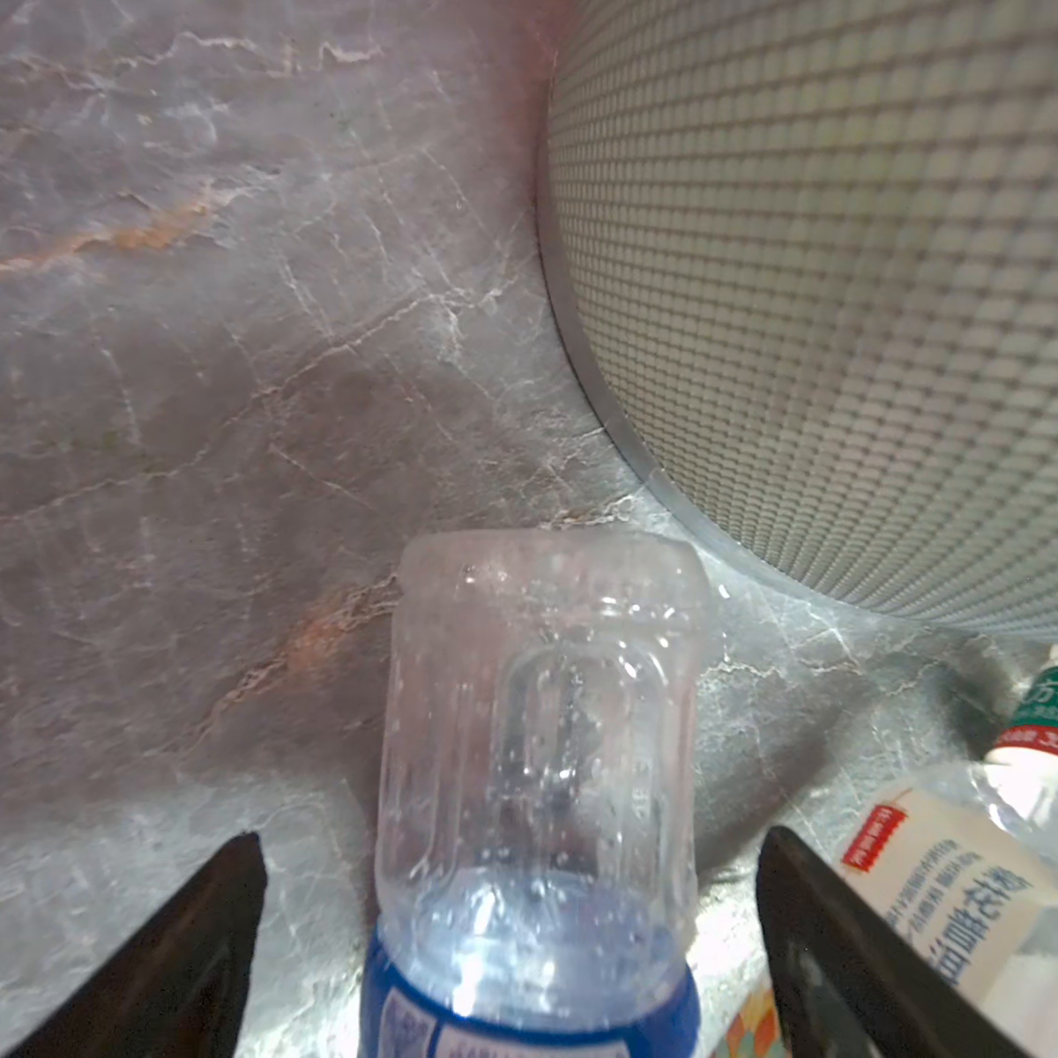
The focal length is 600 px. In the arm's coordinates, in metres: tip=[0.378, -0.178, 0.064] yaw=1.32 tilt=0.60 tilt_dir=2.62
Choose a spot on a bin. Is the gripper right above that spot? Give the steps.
Bin: at (954, 320)
Spot straight below the gripper: (465, 772)
Gap right in the image ≈ 0.050 m
Gap up in the image ≈ 0.072 m
Image right, in the arm's axes = (cos(yaw), sin(yaw)) = (cos(1.32), sin(1.32)) = (0.248, 0.969)
Image up, in the arm's axes = (-sin(yaw), cos(yaw)) = (-0.969, 0.248)
Move = gap right · image right + gap up · image up = 0.050 · (0.248, 0.969) + 0.072 · (-0.969, 0.248) = (-0.057, 0.066) m
Target = tip + move = (0.378, -0.178) + (-0.057, 0.066) = (0.321, -0.112) m
Length of the move = √((-0.057)² + 0.066²) = 0.087 m
Lined up (within 0.02 m)? 0.087 ≥ 0.02, so no
